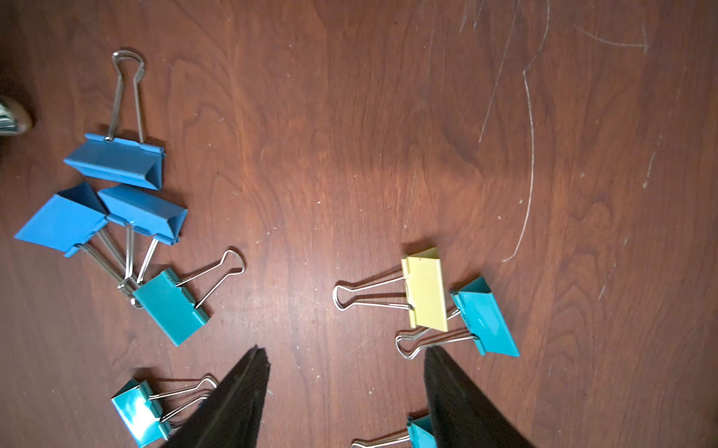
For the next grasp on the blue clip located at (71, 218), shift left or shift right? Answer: left
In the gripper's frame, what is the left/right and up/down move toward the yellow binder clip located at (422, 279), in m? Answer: right 0.050 metres; down 0.024 metres
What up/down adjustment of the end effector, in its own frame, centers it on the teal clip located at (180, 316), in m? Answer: down 0.062 metres
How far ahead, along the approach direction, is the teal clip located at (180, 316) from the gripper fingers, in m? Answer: 0.080 metres
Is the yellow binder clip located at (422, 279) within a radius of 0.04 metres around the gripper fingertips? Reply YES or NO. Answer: NO
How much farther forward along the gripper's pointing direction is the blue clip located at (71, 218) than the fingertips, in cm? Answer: 9.8 centimetres
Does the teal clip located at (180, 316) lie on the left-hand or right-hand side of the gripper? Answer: left
